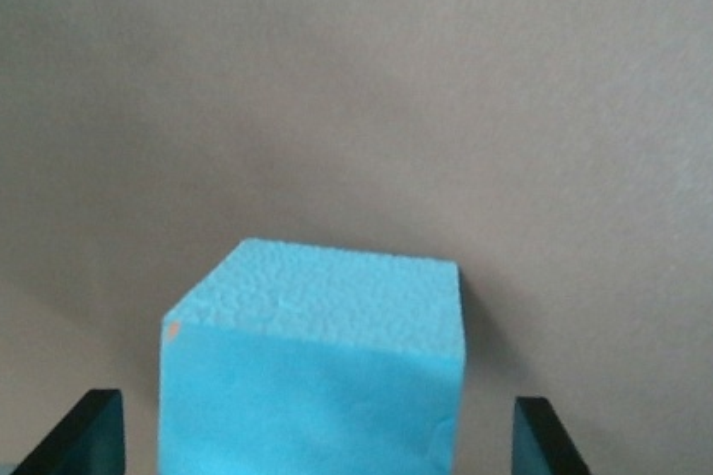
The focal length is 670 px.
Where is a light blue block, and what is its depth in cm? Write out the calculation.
Position in the image: (312, 359)
Edge pixels: (161, 408), (455, 418)
Apparent size = √((455 - 161)² + (418 - 408)²) = 294 px
Physical size ≈ 5.4 cm
Distance from the camera = focal length · physical size / apparent size = 670 · 5.4 / 294 = 12.3 cm
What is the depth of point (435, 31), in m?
0.168
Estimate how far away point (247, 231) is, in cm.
18.3
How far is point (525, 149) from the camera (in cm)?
17.0
